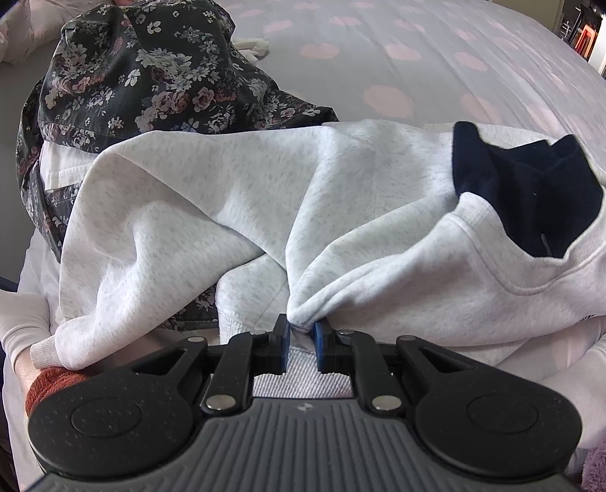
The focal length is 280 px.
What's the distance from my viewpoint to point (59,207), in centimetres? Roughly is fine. 23 centimetres
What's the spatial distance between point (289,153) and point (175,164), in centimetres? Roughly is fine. 9 centimetres
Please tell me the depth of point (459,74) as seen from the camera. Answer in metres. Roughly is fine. 0.36 metres
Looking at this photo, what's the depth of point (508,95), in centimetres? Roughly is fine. 33 centimetres
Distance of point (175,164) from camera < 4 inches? nope
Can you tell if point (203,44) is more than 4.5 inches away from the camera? yep
